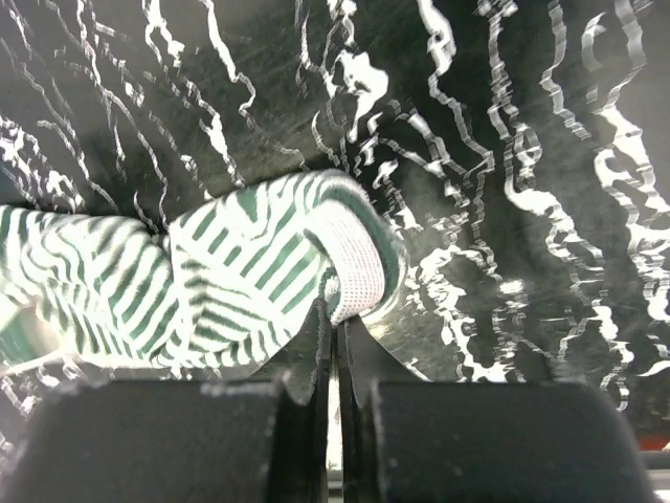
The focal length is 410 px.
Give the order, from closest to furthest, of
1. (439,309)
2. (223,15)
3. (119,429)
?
(119,429) < (223,15) < (439,309)

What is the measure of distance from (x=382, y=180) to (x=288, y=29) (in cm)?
12.1

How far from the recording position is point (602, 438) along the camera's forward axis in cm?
3.1

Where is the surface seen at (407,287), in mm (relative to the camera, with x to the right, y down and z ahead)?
(55, 25, 330)

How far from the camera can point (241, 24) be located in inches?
11.18

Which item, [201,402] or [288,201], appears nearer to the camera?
[201,402]

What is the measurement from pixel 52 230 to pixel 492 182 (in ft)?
1.29

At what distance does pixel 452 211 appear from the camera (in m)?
0.29

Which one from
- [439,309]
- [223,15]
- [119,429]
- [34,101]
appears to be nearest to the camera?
[119,429]

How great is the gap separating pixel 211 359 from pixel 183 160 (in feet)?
0.58

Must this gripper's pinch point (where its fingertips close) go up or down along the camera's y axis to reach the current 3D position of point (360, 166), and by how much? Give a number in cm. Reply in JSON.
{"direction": "up", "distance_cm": 8.5}

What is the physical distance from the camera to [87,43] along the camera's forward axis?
0.32 meters

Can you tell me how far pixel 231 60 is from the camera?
0.30m

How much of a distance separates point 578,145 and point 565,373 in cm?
17.7

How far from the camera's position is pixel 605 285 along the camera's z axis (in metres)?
0.28

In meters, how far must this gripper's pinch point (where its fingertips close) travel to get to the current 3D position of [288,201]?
0.16

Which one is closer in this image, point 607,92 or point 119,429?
point 119,429

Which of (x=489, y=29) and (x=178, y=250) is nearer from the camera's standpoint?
(x=489, y=29)

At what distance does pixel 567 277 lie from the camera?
0.29m

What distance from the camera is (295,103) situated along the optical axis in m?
0.30

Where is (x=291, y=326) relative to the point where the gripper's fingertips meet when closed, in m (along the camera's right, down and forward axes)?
(-0.036, 0.036, 0.176)

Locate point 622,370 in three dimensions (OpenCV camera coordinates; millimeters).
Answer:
(214, 86, 306)

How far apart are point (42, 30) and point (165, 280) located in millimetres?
225

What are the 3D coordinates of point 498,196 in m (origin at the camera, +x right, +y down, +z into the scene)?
(0.110, -0.041, 0.282)

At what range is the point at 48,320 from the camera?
41.9cm

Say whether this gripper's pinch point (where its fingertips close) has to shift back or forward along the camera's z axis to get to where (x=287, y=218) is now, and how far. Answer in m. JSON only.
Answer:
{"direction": "forward", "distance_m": 0.149}

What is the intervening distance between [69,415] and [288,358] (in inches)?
2.39
